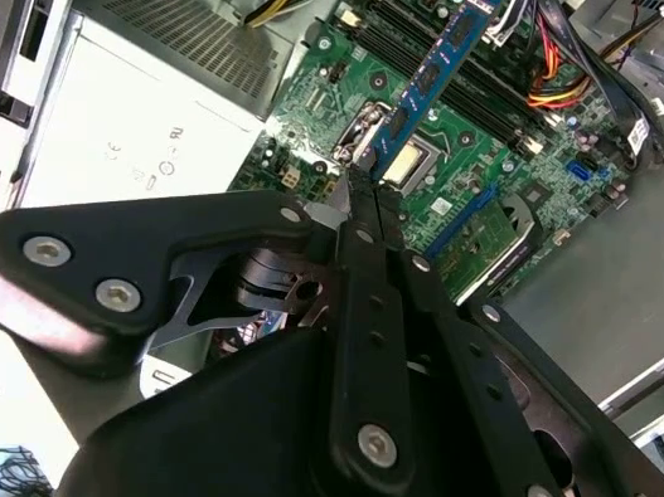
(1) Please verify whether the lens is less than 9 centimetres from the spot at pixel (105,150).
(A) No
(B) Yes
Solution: (A)
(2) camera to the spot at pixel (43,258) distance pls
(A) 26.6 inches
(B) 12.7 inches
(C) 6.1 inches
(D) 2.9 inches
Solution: (D)
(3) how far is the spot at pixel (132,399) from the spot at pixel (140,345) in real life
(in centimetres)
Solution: 0.8 centimetres
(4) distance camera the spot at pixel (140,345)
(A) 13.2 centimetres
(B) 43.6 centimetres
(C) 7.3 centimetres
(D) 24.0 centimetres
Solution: (C)
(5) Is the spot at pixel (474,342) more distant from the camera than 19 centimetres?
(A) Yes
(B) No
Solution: (B)
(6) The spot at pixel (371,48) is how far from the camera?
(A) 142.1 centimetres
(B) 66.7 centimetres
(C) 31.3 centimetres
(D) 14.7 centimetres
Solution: (C)
